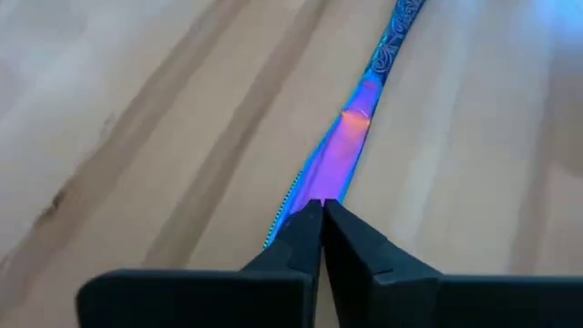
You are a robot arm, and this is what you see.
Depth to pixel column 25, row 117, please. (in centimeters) The camera is 13.1 cm from pixel column 25, row 117.
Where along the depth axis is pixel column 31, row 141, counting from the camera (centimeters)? That's 12.7 cm.
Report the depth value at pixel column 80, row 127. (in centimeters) 13.2 cm from the camera.
